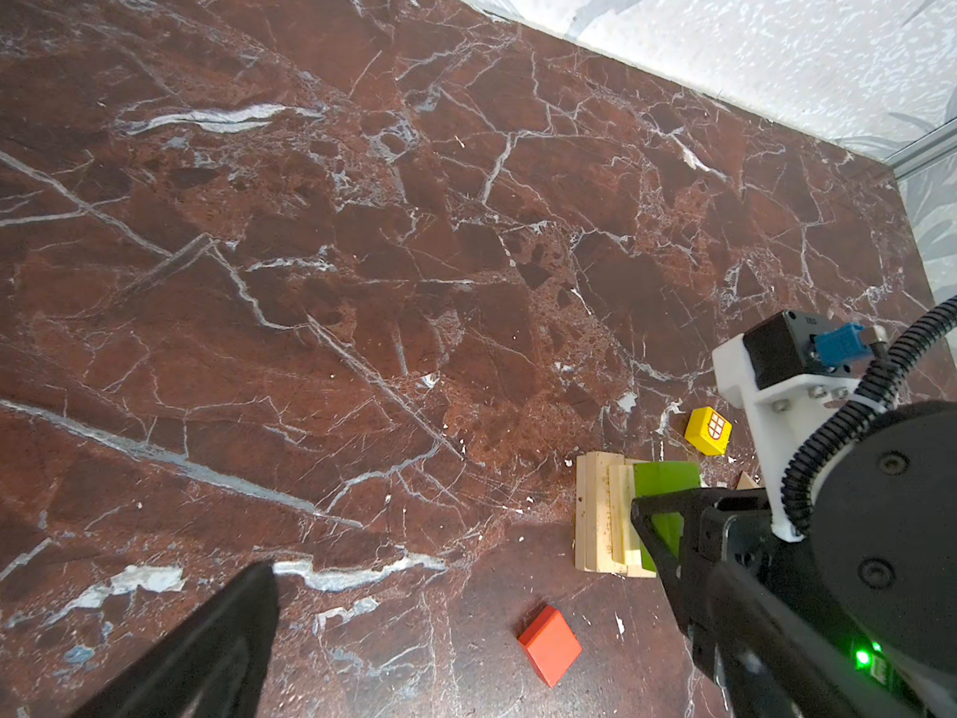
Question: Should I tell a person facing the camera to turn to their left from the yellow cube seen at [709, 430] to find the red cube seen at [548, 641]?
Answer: No.

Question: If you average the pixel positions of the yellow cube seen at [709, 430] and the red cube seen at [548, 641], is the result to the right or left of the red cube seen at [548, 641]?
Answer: Right.

